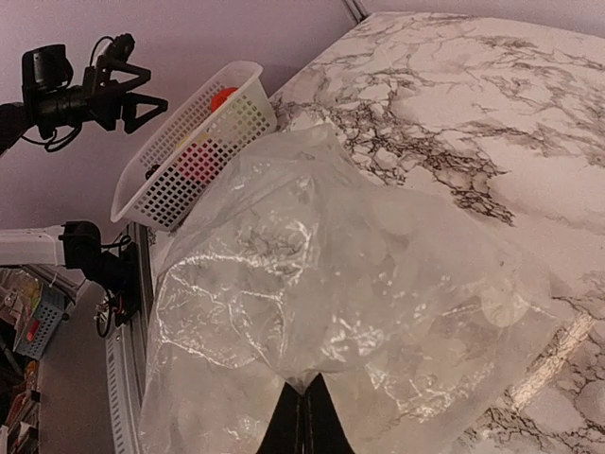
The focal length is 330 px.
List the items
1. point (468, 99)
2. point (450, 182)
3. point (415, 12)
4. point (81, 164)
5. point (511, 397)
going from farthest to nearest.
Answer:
point (81, 164)
point (415, 12)
point (468, 99)
point (450, 182)
point (511, 397)

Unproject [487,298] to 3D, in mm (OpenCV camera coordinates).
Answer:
(129, 50, 189)

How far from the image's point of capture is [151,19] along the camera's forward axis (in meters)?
0.538

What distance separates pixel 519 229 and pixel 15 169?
0.877m

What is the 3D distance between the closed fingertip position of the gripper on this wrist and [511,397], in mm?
167

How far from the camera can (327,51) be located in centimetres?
62.2

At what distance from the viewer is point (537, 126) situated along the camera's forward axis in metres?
0.250

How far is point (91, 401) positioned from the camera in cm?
42.2

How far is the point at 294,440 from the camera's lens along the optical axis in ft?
0.204

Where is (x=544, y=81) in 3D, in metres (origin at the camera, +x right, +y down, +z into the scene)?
(0.283, -0.161, 0.268)

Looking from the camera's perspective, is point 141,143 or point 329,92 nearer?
point 329,92

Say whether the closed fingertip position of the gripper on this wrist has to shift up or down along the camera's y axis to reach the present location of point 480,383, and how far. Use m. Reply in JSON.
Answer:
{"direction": "down", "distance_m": 0.053}

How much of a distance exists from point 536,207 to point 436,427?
18.6cm

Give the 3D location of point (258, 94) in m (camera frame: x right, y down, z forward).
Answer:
(-0.055, -0.199, 0.469)

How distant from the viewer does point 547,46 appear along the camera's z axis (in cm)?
28.7

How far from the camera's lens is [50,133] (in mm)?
394

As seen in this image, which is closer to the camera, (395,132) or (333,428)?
(333,428)

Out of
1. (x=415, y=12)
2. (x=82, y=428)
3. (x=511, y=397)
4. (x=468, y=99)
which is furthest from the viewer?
(x=415, y=12)

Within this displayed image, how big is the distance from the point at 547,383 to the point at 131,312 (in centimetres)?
54.4

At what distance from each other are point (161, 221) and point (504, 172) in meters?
0.497

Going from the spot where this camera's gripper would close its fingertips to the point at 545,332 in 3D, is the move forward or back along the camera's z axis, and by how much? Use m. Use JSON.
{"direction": "forward", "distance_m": 0.073}

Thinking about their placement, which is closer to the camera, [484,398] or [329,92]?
[484,398]

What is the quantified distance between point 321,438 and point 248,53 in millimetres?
746

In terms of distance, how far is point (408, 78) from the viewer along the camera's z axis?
1.348 ft

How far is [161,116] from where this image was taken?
647mm

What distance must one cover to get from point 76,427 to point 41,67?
58.8 centimetres

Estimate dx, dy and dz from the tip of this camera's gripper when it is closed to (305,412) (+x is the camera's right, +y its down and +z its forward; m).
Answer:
(0.002, -0.003, -0.019)
